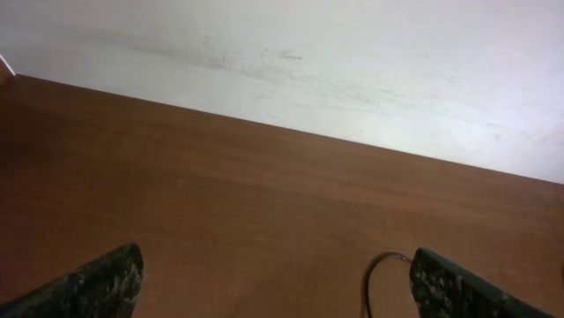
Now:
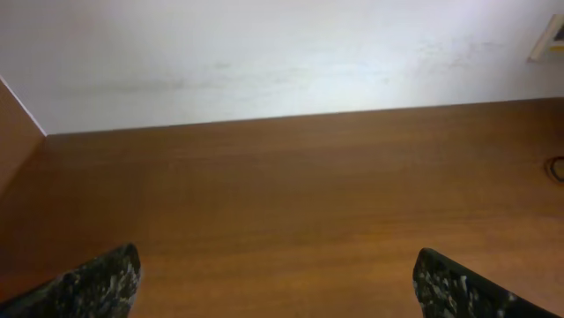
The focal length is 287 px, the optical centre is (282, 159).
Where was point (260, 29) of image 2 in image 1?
[368, 22]
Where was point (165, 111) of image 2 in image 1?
[188, 90]
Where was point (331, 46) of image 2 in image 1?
[456, 76]
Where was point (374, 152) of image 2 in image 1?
[453, 235]
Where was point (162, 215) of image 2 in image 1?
[152, 270]
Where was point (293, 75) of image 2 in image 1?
[382, 97]
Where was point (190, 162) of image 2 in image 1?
[207, 182]
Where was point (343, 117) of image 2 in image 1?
[418, 163]
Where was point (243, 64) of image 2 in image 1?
[320, 63]
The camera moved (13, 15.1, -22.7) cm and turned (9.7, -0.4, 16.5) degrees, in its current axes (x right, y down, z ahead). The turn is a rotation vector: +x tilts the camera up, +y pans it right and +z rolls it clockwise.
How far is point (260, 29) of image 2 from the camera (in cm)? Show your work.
In image 1: (368, 22)
Lens distortion: small
With the camera's turn undone = (368, 22) rotated by (-9.7, 0.4, -16.5) degrees = (331, 60)
Shift in x = 331 − 260 = 71 px
Pixels from centre = 331 − 282 = 49 px
Depth = (focal length × move right − pixels from centre × move ahead) ÷ shift = (287 × 13 − 49 × (-22.7)) ÷ 71 = (3731 − (-1112.3)) ÷ 71 = 4843.3 ÷ 71 = 68.2 cm
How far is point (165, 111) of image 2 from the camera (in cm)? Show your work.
In image 1: (188, 90)
Lens distortion: small
With the camera's turn undone = (188, 90) rotated by (-9.7, 0.4, -16.5) degrees = (183, 168)
Shift in y = 168 − 111 = 57 px
Pixels from centre = 168 − 159 = 9 px
Depth = (focal length × move down − pixels from centre × move ahead) ÷ shift = (287 × 15.1 − 9 × (-22.7)) ÷ 57 = (4333.7 − (-204.3)) ÷ 57 = 4538 ÷ 57 = 79.6 cm
